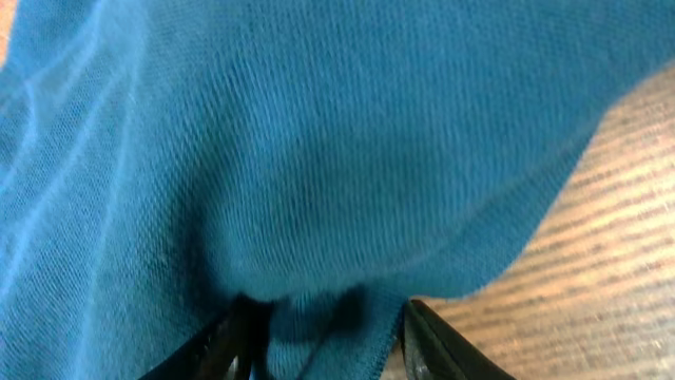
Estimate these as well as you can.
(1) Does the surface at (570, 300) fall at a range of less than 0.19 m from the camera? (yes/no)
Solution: yes
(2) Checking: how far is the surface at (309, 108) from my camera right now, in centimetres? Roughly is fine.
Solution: 6
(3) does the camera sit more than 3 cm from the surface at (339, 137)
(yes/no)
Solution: yes
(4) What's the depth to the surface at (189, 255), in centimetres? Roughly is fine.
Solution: 7
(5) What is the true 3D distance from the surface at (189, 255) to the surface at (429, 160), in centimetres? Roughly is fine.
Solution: 5
